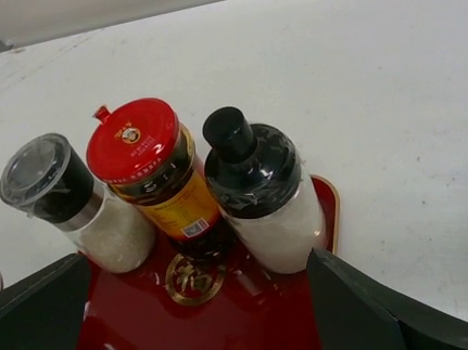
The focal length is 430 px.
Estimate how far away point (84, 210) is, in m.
0.32
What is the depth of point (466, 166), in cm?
31.9
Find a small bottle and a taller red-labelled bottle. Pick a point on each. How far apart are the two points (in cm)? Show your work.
Small bottle: at (261, 185), depth ≈ 24.4 cm
Taller red-labelled bottle: at (140, 152), depth ≈ 26.0 cm
Offset across the image ≈ 7.4 cm
Depth offset = 26.0 - 24.4 = 1.6 cm
Straight-line distance = √(offset across the image² + depth offset²) = √(7.4² + 1.6²) = 7.6 cm
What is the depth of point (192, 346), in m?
0.33
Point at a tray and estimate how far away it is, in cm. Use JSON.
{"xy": [232, 323], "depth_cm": 32.5}
